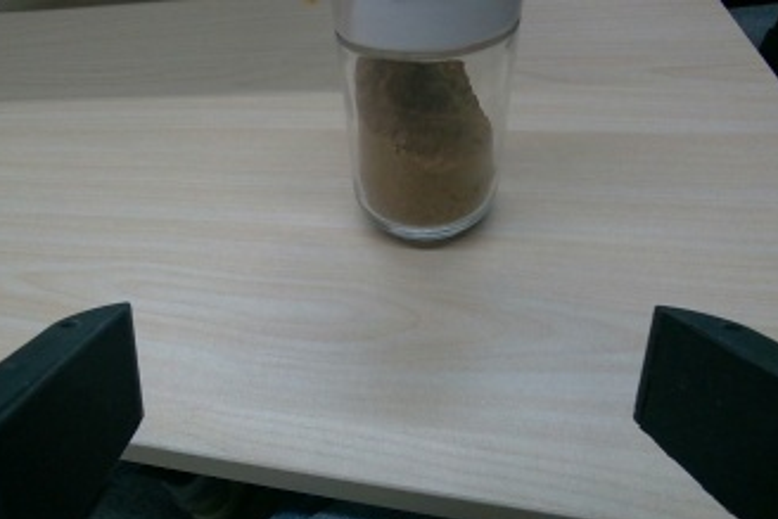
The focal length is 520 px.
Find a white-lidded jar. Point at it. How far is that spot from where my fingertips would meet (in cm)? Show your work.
Where the fingertips would meet: at (379, 314), depth ≈ 11.2 cm
White-lidded jar: at (425, 48), depth ≈ 14.6 cm
Forward = object depth - fingertip depth = 14.6 - 11.2 = 3.4 cm
Right of the fingertips ≈ 1.6 cm
Down from the fingertips ≈ -7.4 cm
Distance = √(forward² + right² + down²) = √(3.4² + 1.6² + (-7.4)²) = 8.3 cm
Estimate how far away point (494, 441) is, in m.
0.143
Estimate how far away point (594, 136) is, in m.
0.237
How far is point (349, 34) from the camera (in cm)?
15.4
